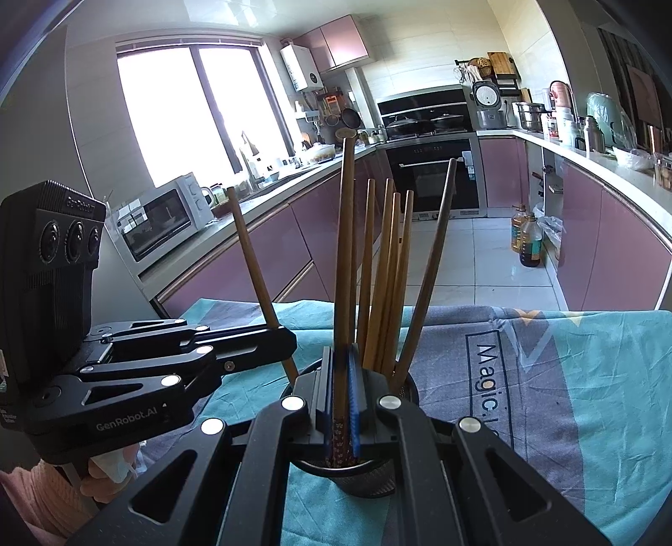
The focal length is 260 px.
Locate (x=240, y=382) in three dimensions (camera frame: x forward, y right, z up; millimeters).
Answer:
(305, -126, -117)

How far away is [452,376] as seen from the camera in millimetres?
226

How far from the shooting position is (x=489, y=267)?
143.9cm

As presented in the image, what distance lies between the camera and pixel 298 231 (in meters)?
1.159

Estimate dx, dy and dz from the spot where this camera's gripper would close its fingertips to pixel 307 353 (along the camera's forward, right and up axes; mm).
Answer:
(181, -38, -38)

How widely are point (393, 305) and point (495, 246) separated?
183.4 cm

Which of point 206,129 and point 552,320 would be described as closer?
point 552,320

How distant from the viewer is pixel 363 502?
0.508ft

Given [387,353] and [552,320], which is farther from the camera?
[552,320]

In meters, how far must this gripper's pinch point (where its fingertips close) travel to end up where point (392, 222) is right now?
0.083

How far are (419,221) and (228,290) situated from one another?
1.927 metres

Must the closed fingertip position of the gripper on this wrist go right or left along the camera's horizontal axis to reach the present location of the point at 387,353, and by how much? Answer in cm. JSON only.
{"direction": "right", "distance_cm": 2.7}

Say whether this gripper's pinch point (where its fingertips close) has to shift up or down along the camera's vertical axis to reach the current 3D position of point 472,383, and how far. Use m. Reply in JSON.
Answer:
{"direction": "down", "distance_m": 0.050}

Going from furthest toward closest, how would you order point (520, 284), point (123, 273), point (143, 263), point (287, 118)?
point (287, 118) → point (520, 284) → point (143, 263) → point (123, 273)

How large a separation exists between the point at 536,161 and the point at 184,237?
2.015m

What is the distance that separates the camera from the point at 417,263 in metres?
1.716

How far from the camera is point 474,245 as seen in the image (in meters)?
1.681

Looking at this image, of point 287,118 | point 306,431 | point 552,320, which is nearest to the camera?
point 306,431

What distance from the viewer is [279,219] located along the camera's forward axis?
1.042m

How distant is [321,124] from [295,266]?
5.863 feet

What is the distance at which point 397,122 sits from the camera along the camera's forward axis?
1.959 m

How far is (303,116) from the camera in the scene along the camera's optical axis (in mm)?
1890

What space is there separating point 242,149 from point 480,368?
1589mm

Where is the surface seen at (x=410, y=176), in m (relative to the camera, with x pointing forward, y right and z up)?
(2.044, 0.629, 1.012)

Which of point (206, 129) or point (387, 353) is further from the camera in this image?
point (206, 129)

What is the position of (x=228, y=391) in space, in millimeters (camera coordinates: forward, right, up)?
(298, -142, -130)

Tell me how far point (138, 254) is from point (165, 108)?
1.107 meters
